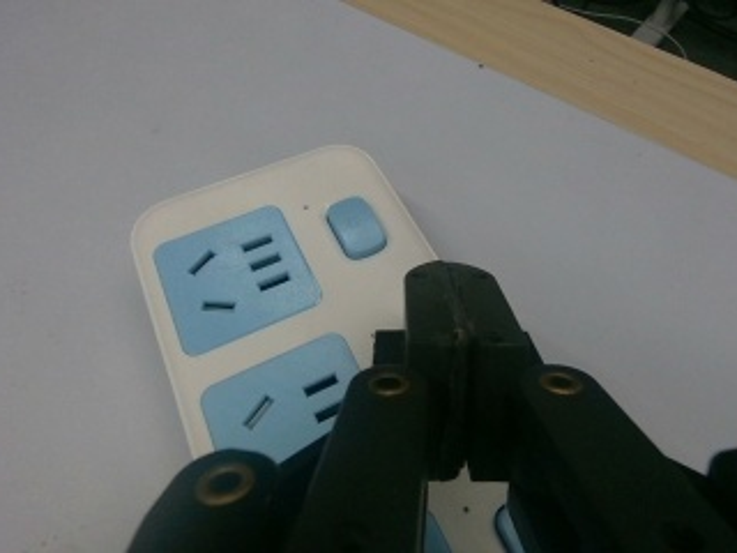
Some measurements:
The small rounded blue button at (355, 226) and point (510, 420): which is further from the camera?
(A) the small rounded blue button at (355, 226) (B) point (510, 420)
(A) the small rounded blue button at (355, 226)
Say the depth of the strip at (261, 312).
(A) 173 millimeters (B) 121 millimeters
(B) 121 millimeters
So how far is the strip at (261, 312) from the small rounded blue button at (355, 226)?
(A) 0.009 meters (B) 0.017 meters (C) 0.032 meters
(C) 0.032 meters
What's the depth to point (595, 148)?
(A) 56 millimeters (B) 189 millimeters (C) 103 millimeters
(B) 189 millimeters
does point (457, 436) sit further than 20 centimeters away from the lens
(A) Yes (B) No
(B) No
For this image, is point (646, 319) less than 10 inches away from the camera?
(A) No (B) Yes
(B) Yes
